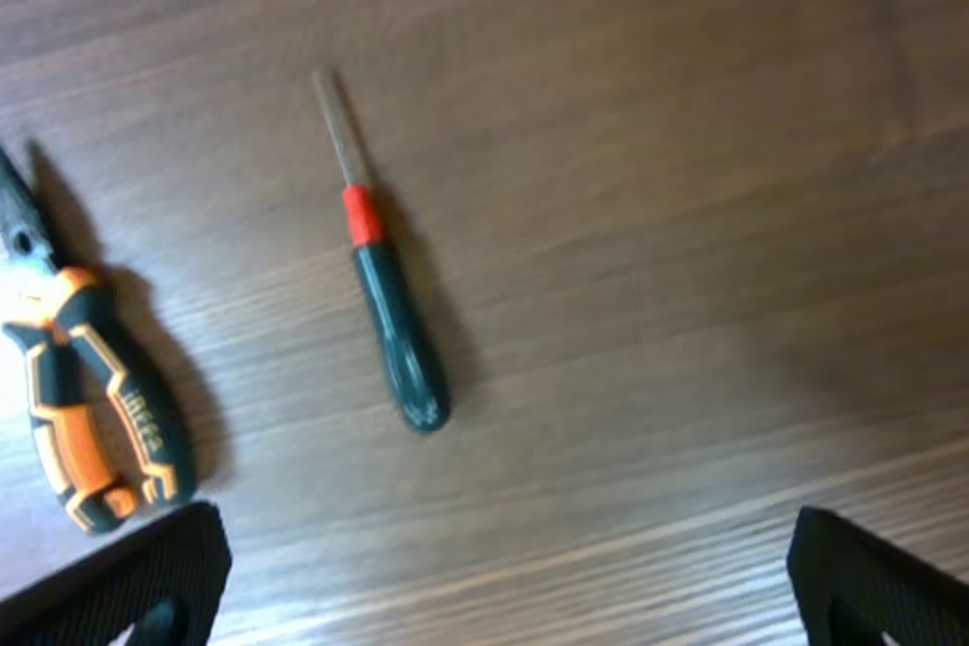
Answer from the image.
### In standard pixel coordinates, does the pliers at pixel [67, 331] have a smaller x-coordinate than the screwdriver at pixel [413, 368]?
Yes.

### Horizontally in the camera view, the space between the screwdriver at pixel [413, 368] and the pliers at pixel [67, 331] lies on which side of the screwdriver at pixel [413, 368], right or left?
Left.

